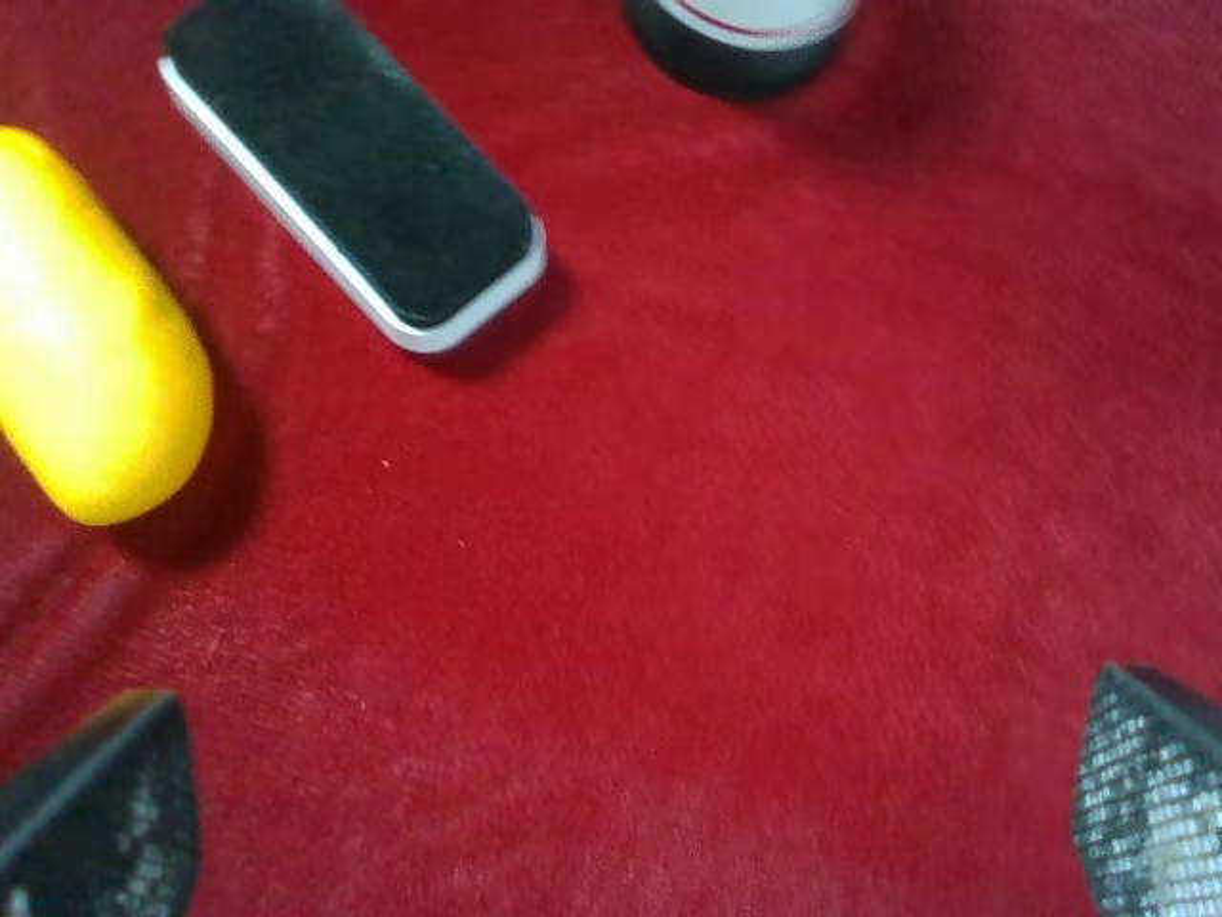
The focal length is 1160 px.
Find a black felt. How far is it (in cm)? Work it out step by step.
Pixel: (392, 180)
Opposite edges: (292, 192), (413, 81)
Span in the image = √((413 - 292)² + (192 - 81)²) = 164 px
True span ≈ 5.1 cm
Distance = focal length × true span / span in the image = 1160 × 5.1 / 164 = 36.1 cm
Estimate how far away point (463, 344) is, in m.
0.374
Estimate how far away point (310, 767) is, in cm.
34.4
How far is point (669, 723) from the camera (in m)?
0.359
